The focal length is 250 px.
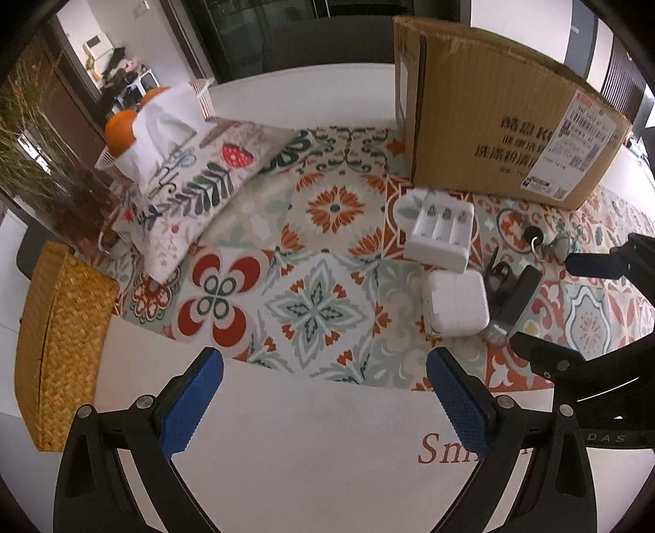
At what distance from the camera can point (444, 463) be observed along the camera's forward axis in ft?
0.43

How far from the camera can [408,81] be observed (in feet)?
0.51

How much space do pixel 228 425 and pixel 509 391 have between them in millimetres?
225

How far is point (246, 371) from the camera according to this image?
0.18 meters

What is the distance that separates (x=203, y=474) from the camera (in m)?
0.15

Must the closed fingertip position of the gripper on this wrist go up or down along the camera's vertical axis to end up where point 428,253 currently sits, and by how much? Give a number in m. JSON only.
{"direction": "up", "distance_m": 0.053}

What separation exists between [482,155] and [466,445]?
0.695 ft

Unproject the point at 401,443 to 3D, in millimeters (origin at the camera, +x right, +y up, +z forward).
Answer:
(54, -116, 146)

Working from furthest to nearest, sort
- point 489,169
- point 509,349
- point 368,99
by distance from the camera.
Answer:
1. point 368,99
2. point 489,169
3. point 509,349

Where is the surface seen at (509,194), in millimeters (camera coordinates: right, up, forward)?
(191, 87, 198)

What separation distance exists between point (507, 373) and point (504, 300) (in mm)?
59

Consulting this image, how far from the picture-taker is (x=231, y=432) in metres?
0.17

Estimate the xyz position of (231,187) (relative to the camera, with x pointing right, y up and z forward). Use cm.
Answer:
(-9.5, 9.4, 23.3)

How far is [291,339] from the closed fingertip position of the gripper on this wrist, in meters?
0.07

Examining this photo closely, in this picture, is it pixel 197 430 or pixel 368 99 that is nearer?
pixel 197 430

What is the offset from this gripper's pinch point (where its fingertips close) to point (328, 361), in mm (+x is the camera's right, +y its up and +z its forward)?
(3, -26, 48)

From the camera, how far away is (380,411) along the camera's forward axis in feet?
0.52

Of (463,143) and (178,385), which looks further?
(463,143)

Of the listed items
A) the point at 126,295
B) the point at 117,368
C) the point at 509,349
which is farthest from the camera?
the point at 126,295

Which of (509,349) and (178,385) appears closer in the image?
(178,385)

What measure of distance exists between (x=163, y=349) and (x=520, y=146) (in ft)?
1.23

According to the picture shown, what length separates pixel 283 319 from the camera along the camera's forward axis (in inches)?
7.74

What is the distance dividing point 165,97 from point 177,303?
0.21 meters

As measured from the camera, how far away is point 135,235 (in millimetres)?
219

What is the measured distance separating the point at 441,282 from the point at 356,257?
0.246 feet

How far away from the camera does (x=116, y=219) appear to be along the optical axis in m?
0.23

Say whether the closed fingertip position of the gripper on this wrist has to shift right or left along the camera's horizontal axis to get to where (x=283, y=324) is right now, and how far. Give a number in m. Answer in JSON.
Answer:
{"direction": "left", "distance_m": 0.032}
